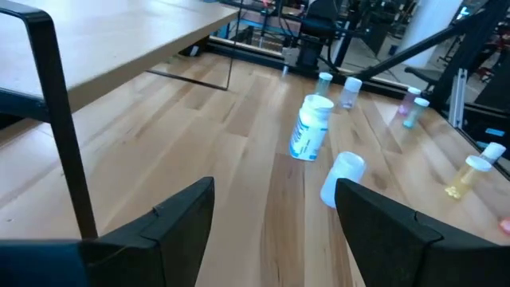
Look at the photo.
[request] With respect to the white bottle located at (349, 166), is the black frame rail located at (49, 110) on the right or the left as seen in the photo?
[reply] left
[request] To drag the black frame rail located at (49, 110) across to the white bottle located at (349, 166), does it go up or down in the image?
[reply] down
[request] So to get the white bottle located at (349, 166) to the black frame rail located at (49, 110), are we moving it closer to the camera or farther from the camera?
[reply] closer
